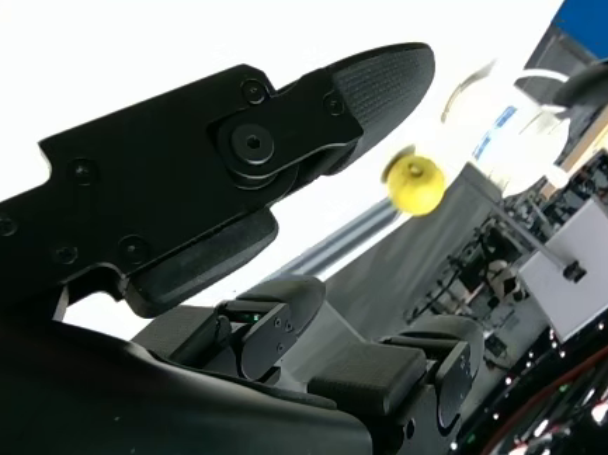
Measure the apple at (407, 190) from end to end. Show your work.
Actual span ≈ 5.5 cm
Opposite edges: (393, 205), (435, 163)
Span in pixels = √((435 - 393)² + (205 - 163)²) = 59 px
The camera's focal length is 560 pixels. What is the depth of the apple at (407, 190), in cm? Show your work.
Distance from the camera = focal length × actual span / span in pixels = 560 × 5.5 / 59 = 52.2 cm
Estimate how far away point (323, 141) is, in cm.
9.0
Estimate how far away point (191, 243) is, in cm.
8.0
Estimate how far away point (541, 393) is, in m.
5.594
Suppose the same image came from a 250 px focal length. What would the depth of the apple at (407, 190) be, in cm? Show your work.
Distance from the camera = focal length × actual span / span in pixels = 250 × 5.5 / 59 = 23.3 cm
